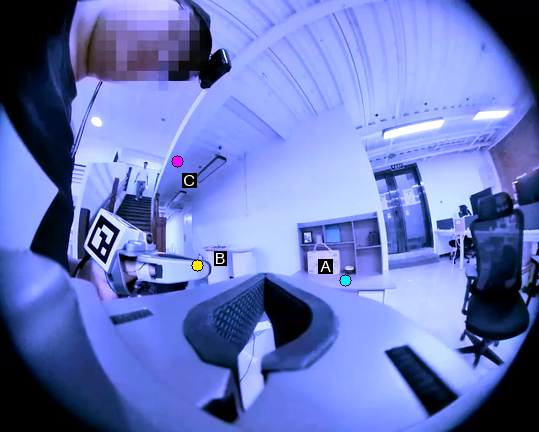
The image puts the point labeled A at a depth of 3.2 feet.
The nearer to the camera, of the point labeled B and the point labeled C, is the point labeled B.
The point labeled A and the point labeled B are 4.2 feet apart.
